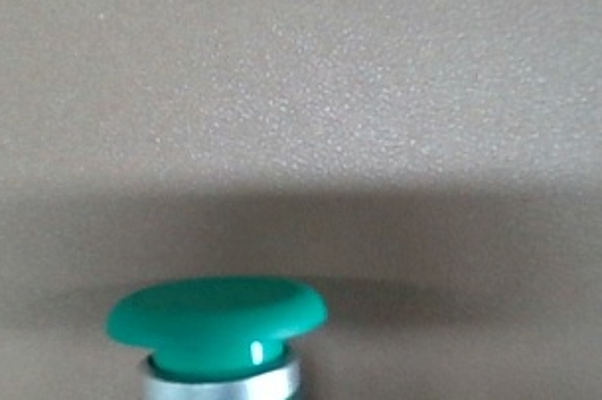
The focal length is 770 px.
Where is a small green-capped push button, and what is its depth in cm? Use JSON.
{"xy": [214, 330], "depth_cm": 12.7}
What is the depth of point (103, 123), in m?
0.156
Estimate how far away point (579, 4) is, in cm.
14.3
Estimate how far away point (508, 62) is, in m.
0.146
